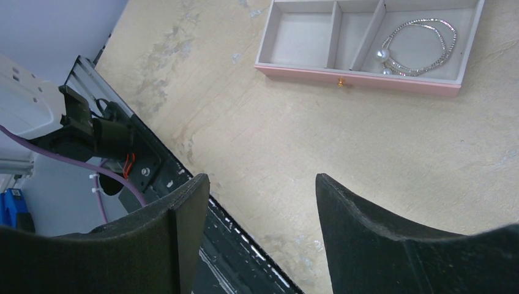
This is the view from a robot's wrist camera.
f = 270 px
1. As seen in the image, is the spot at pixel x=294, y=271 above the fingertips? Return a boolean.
false
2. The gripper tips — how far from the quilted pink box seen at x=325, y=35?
24.7 cm
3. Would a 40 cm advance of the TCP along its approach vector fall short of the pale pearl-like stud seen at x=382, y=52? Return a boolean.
false
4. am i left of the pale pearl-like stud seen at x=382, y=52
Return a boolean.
true
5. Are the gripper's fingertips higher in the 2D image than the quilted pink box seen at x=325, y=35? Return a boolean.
false
